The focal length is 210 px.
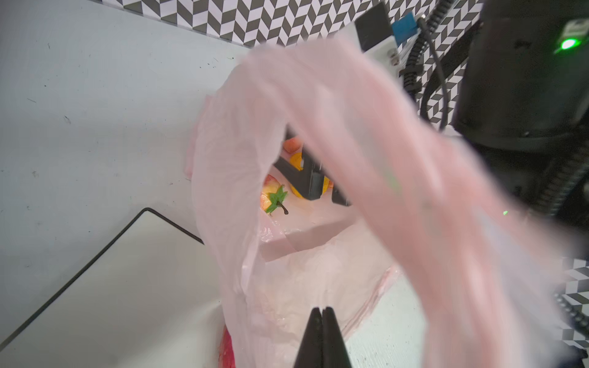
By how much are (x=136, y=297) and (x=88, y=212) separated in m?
0.09

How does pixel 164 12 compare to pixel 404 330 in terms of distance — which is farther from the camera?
pixel 164 12

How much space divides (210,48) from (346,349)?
0.48 m

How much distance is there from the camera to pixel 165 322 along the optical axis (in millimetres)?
189

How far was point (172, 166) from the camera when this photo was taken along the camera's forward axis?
0.26 m

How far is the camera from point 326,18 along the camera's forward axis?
0.48m

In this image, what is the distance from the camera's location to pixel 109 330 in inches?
6.72

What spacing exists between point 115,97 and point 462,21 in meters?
0.80

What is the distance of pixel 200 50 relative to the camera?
36.3 cm

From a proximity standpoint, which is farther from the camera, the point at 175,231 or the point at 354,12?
the point at 354,12

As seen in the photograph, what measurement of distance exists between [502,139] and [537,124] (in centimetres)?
1.4

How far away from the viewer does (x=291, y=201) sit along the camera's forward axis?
12.50 inches

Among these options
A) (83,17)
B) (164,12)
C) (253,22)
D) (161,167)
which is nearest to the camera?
(161,167)

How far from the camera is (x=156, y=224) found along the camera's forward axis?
0.715 feet

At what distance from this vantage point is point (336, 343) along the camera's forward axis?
70 mm

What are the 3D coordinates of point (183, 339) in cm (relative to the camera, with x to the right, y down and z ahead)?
(-12.0, 12.2, 18.9)

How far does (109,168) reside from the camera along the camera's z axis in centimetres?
22.3

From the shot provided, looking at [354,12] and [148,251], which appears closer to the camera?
[148,251]

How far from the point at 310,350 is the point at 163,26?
0.50 m

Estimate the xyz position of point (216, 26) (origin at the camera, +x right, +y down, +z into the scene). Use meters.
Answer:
(-0.191, -0.318, 0.407)

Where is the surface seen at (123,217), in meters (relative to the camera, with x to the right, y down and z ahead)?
(-0.194, 0.018, 0.210)

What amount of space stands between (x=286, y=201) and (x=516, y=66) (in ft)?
0.86

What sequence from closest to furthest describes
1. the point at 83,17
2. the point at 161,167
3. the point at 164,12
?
the point at 161,167 < the point at 83,17 < the point at 164,12
